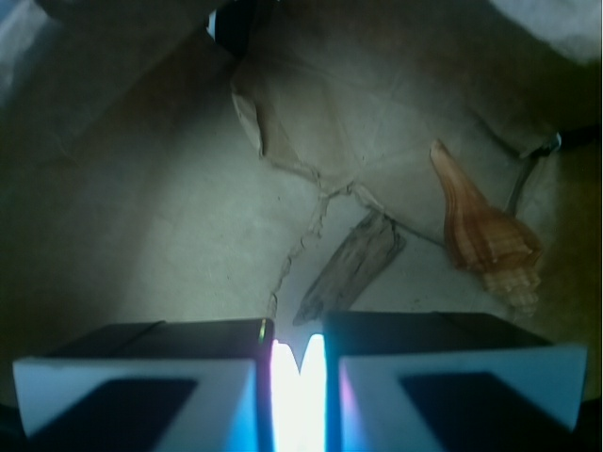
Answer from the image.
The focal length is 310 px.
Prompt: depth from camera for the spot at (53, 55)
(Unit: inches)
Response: I'd estimate 3.3 in.

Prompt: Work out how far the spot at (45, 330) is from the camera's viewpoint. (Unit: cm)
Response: It's roughly 13.0 cm from the lens.

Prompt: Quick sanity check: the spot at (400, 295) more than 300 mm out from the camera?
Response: No.

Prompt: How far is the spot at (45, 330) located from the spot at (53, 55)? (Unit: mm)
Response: Roughly 114 mm.

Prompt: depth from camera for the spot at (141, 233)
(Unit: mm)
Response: I'd estimate 155 mm.

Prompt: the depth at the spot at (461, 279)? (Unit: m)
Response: The spot at (461, 279) sits about 0.150 m away.

